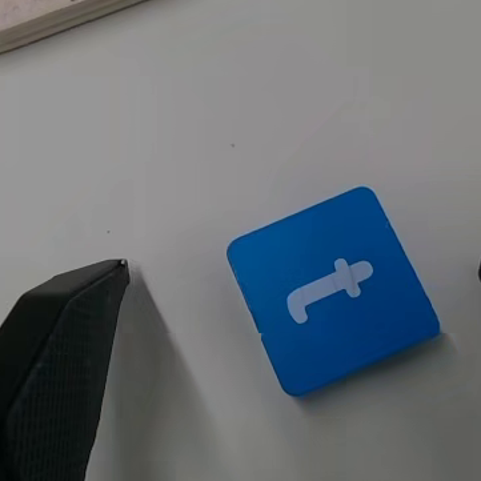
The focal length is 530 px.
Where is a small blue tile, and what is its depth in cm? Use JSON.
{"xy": [336, 299], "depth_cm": 9.7}
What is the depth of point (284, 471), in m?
0.100
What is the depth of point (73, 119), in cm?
12.6
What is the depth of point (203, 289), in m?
0.110
